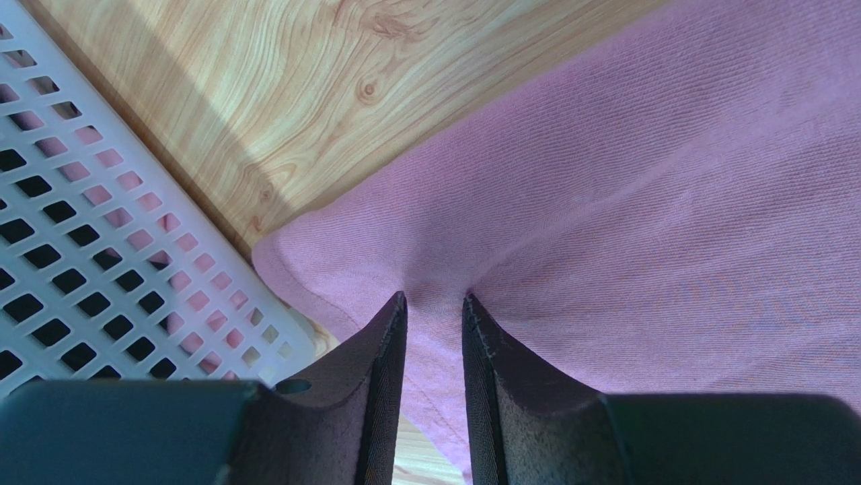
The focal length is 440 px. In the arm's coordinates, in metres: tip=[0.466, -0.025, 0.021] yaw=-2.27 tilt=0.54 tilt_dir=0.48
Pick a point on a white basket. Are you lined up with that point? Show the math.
White basket: at (94, 304)
Spot straight below the gripper: (434, 302)
Offset right in the image ≈ -0.096 m
Offset up in the image ≈ 0.003 m
Image right, in the arm's axes = (cos(yaw), sin(yaw)) = (cos(-2.27), sin(-2.27)) = (-0.644, -0.765)
Image up, in the arm's axes = (-sin(yaw), cos(yaw)) = (0.765, -0.644)
Move = offset right × image right + offset up × image up = -0.096 × (-0.644, -0.765) + 0.003 × (0.765, -0.644) = (0.064, 0.072) m
Goal = tip + move = (0.466, -0.025) + (0.064, 0.072) = (0.530, 0.047) m
Distance to move = √(0.064² + 0.072²) = 0.096 m
Lined up (within 0.02 m)? 0.096 ≥ 0.02, so no
